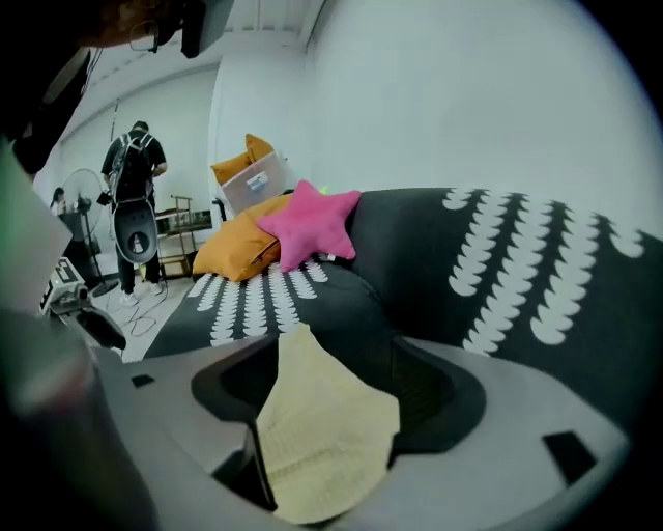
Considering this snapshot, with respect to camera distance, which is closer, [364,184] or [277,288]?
[277,288]

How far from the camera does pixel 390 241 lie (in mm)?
358

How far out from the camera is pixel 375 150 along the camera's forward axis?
46.8cm

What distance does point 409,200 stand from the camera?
1.034 feet

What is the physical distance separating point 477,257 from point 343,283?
1.042 feet

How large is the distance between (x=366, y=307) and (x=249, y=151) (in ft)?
4.166

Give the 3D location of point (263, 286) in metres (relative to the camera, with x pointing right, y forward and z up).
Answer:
(-0.194, 0.414, -0.072)

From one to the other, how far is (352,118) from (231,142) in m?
1.370

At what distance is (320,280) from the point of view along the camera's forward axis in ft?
1.519

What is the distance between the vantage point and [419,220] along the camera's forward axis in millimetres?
284

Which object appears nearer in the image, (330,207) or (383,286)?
(383,286)

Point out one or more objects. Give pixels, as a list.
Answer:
- shorts (321, 436)

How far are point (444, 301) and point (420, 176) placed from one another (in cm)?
29.3

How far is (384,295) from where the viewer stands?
0.356 metres

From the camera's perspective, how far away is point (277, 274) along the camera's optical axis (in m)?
0.491

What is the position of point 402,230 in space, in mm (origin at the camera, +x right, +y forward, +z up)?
(154, 324, 67)

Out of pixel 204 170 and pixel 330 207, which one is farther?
pixel 204 170

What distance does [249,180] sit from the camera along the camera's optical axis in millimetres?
969
